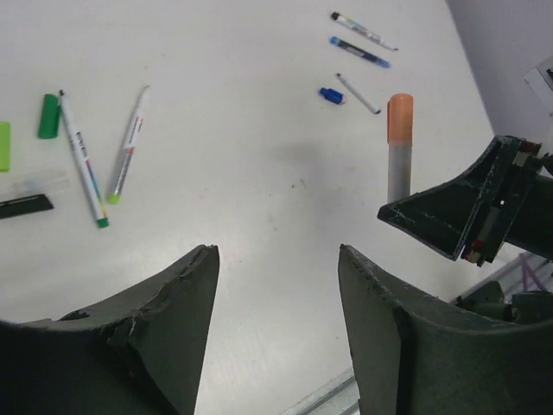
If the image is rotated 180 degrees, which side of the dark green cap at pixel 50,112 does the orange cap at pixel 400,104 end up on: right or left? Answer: Left.
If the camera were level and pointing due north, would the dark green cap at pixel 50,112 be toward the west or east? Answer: West.
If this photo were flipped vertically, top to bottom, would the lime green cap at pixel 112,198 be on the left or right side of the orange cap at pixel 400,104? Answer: Left.
